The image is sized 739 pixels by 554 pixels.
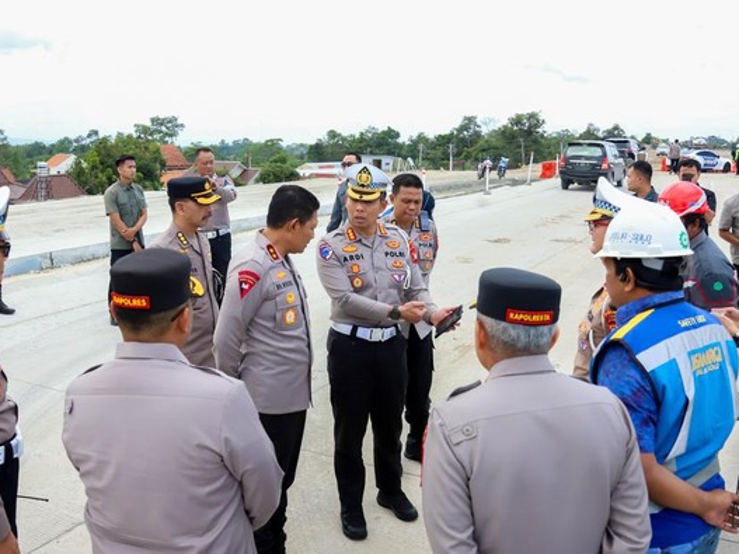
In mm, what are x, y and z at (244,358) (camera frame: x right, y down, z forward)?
(-623, 406, 3240)

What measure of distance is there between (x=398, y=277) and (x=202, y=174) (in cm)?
447

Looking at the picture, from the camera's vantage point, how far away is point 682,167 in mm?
9187

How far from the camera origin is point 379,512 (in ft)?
12.7

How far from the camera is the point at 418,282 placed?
161 inches

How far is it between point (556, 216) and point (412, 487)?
13.8m

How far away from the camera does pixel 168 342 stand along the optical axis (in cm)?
190

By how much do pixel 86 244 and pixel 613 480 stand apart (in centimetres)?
1070

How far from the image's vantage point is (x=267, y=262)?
10.4 feet

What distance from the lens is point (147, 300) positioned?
6.10 feet

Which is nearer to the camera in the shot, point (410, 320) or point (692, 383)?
point (692, 383)

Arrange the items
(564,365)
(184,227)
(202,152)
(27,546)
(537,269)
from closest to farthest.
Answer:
1. (27,546)
2. (184,227)
3. (564,365)
4. (202,152)
5. (537,269)

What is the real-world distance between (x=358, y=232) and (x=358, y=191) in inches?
9.1

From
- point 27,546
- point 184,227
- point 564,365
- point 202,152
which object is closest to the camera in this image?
point 27,546

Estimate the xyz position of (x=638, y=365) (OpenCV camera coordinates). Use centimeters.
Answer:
(78, 26, 196)

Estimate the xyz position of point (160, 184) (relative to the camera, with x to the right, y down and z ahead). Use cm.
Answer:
(-1414, -627, 4360)

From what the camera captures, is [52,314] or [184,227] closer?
[184,227]

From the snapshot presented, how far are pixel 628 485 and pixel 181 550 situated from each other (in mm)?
1217

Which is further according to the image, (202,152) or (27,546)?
(202,152)

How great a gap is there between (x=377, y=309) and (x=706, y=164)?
116 feet

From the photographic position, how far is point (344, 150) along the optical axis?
75.0m

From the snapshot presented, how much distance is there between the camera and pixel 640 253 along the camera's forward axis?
2096 millimetres

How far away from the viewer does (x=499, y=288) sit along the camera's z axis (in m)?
1.75
